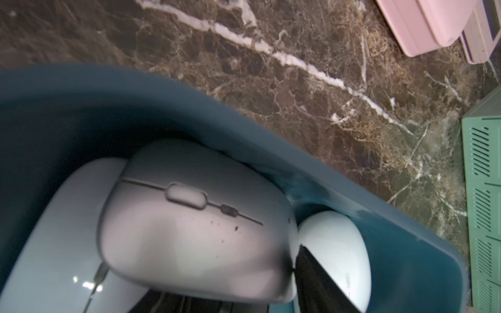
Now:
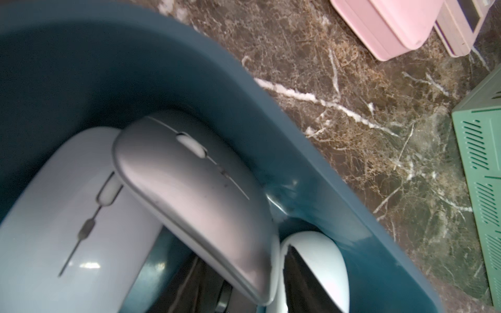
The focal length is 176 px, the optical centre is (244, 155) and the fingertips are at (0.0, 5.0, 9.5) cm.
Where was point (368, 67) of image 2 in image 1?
[394, 61]
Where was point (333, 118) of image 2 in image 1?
[358, 108]
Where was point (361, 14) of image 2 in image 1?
[399, 3]
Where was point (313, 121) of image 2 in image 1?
[339, 108]
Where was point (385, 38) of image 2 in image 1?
[418, 32]
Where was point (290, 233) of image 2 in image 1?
[307, 217]
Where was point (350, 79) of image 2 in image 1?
[378, 71]
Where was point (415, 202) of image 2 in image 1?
[420, 201]
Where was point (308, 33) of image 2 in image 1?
[344, 16]
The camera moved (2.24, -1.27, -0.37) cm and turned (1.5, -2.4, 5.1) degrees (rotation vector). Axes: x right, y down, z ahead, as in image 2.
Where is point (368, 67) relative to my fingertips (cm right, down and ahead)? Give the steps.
In image 1: (394, 61)
Lens distortion: small
Corrected for the turn = (394, 61) rotated by (-1.5, 2.4, -5.1) degrees = (396, 50)
Disparity in x = 396 - 368 = 28 px
Pixels from centre = 396 - 244 = 152 px
Depth = (focal length * move right - pixels from centre * move ahead) / disparity = (176 * 2.24 - 152 * (-0.37)) / 28 = (394.24 - (-56.24)) / 28 = 450.48 / 28 = 16.1 cm
Right of the camera ≈ 11.3 cm
Down from the camera ≈ -7.6 cm
From the fingertips = (right, down, depth) - fingertips = (11.3, -7.6, 16.1) - (0.0, 5.0, 9.5) = (11.3, -12.6, 6.6) cm
Between the fingers? no
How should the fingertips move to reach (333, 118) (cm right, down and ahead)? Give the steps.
In image 1: (358, 108)
Lens distortion: small
Corrected for the turn = (358, 108) rotated by (-1.5, 2.4, -5.1) degrees = (363, 101)
Disparity in x = 363 - 333 = 30 px
Pixels from centre = 363 - 244 = 119 px
Depth = (focal length * move right - pixels from centre * move ahead) / disparity = (176 * 2.24 - 119 * (-0.37)) / 30 = (394.24 - (-44.03)) / 30 = 438.27 / 30 = 14.6 cm
Right of the camera ≈ 7.4 cm
Down from the camera ≈ -2.9 cm
From the fingertips = (right, down, depth) - fingertips = (7.4, -2.9, 14.6) - (0.0, 5.0, 9.5) = (7.4, -7.9, 5.1) cm
Between the fingers? no
